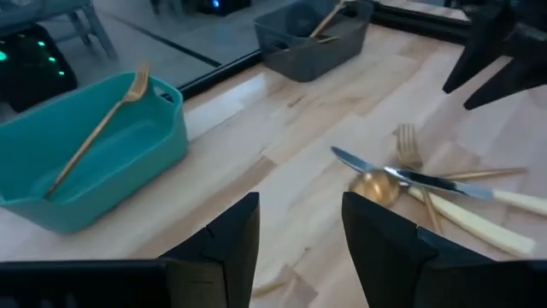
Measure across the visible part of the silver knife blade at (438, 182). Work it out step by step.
True size ≈ 10.7 cm
Endpoints: (388, 172), (492, 194)
Apparent size = √((492 − 388)² + (194 − 172)²) = 106 px
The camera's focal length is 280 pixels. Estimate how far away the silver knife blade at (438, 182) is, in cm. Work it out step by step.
Depth = focal length × true size / apparent size = 280 × 10.7 / 106 = 28.3 cm
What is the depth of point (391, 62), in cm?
50.8
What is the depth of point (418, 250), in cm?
6.2
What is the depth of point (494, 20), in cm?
26.3
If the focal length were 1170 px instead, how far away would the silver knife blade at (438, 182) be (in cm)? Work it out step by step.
Depth = focal length × true size / apparent size = 1170 × 10.7 / 106 = 118.1 cm
